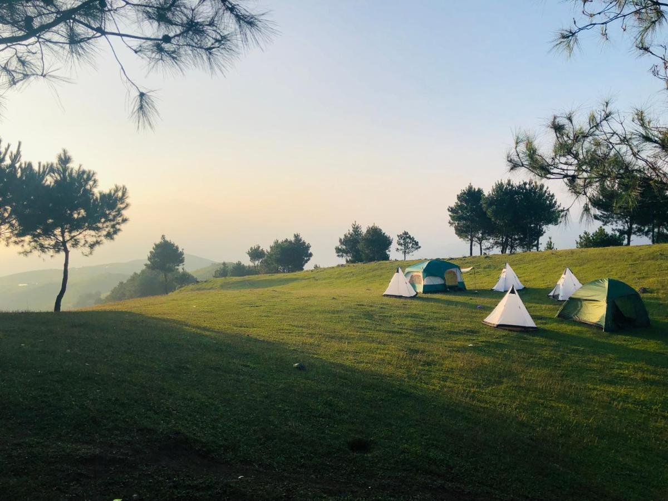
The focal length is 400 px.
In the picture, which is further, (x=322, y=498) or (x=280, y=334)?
(x=280, y=334)

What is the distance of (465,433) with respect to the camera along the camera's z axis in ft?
27.1

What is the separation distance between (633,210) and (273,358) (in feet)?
30.7

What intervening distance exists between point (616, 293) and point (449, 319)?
8.30m

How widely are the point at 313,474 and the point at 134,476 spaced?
2.39 metres

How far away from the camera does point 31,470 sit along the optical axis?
453 centimetres

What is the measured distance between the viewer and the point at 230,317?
21.0 m

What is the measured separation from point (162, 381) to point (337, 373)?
449 centimetres

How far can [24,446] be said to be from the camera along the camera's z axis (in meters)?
5.05

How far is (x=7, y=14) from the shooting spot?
17.9 feet

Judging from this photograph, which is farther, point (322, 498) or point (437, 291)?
point (437, 291)

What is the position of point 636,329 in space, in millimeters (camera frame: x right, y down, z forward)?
(14964, 3923, 19781)

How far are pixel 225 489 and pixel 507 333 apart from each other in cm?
1743

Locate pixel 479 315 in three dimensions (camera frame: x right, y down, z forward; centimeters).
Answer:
(827, 373, 2281)

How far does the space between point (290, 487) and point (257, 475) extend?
517 millimetres

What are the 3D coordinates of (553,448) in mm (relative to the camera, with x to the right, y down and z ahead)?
(4603, 4148, 8383)

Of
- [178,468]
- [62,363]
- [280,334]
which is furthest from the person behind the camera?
[280,334]

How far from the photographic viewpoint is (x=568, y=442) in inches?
347

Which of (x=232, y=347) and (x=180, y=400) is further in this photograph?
(x=232, y=347)

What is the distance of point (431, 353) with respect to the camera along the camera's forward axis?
1502 cm

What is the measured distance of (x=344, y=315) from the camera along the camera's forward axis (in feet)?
72.7

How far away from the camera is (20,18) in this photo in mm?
5570

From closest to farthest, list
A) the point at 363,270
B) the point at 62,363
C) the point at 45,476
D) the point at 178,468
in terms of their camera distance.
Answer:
the point at 45,476 < the point at 178,468 < the point at 62,363 < the point at 363,270
